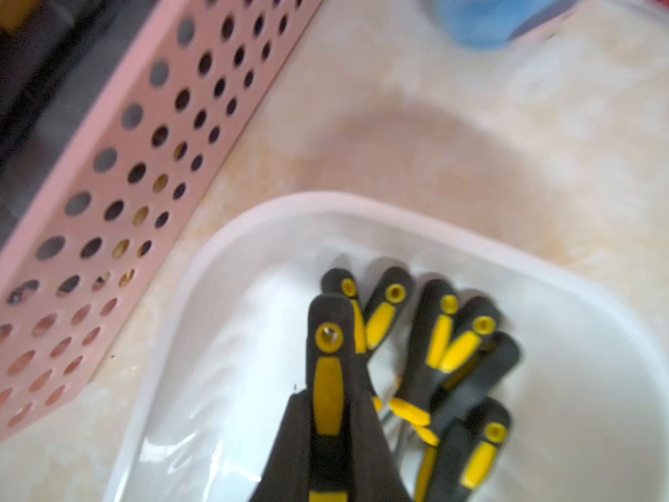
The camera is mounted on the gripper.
Estimate depth: the spot at (32, 221).
1: 0.307 m
2: 0.651 m
3: 0.068 m
4: 0.145 m
3
Estimate depth: the pink perforated basket at pixel (95, 195).
1: 0.043 m
2: 0.085 m
3: 0.022 m
2
Estimate depth: the spot at (84, 381).
1: 0.141 m
2: 0.286 m
3: 0.583 m
4: 0.069 m
1
Estimate depth: the spot at (31, 154).
1: 0.085 m
2: 0.128 m
3: 0.057 m
4: 0.038 m
1
Estimate depth: the spot at (468, 175).
1: 0.155 m
2: 0.245 m
3: 0.386 m
4: 0.607 m
1
Estimate depth: the spot at (401, 462).
1: 0.145 m
2: 0.073 m
1
How far away does the spot at (302, 29) sit from the point where this was shot?
1: 0.276 m
2: 0.509 m
3: 0.081 m
4: 0.150 m
4
